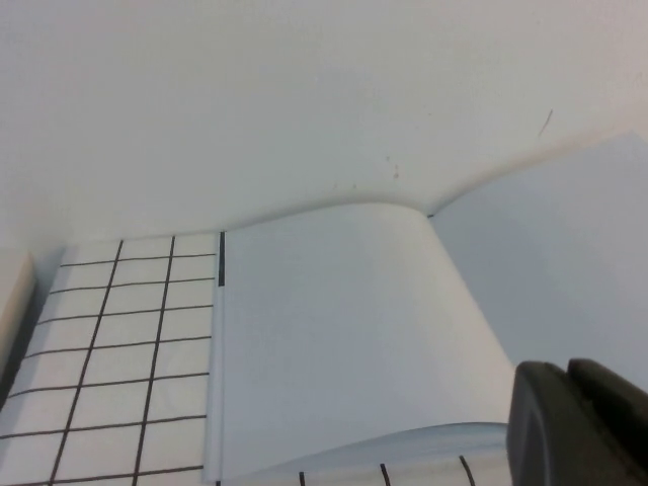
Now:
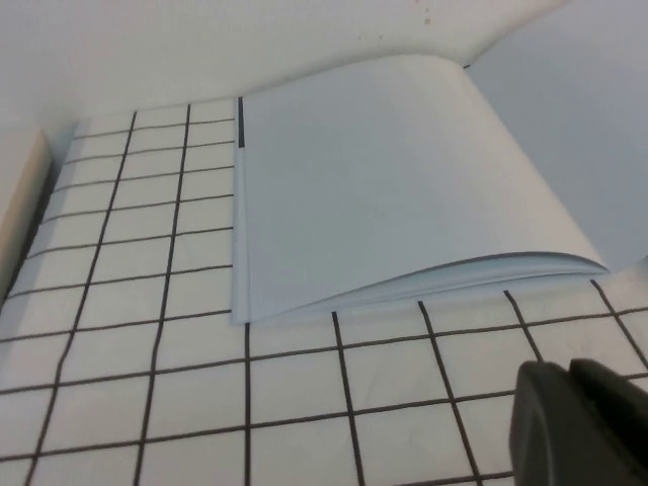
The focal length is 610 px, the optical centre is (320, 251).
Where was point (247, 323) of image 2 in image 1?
[218, 481]
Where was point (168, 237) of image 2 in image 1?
[146, 381]
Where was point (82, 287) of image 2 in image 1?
[61, 433]
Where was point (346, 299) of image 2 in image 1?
[313, 460]
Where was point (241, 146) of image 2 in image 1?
[221, 284]
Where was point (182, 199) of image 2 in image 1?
[162, 340]
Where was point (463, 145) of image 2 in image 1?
[425, 301]
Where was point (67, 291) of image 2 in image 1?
[46, 437]
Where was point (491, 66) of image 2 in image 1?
[453, 218]
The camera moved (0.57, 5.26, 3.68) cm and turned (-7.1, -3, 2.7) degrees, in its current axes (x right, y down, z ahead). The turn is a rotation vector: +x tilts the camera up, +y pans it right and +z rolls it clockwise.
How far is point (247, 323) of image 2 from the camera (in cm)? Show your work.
Match in image 1: (218, 481)
Lens distortion: small
Corrected for the turn = (218, 481) rotated by (7.1, 3, -2.7) degrees = (263, 400)
Disparity in y = 400 - 323 = 77 px
Pixels from centre = 400 - 251 = 149 px
Depth = (focal length * move down - pixels from centre * move ahead) / disparity = (610 * 5.26 - 149 * 3.68) / 77 = (3208.6 - 548.32) / 77 = 2660.28 / 77 = 34.5 cm
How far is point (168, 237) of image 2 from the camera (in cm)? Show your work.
Match in image 1: (146, 381)
Lens distortion: small
Corrected for the turn = (146, 381) rotated by (7.1, 3, -2.7) degrees = (187, 309)
Disparity in y = 309 - 237 = 72 px
Pixels from centre = 309 - 251 = 58 px
Depth = (focal length * move down - pixels from centre * move ahead) / disparity = (610 * 5.26 - 58 * 3.68) / 72 = (3208.6 - 213.44) / 72 = 2995.16 / 72 = 41.6 cm
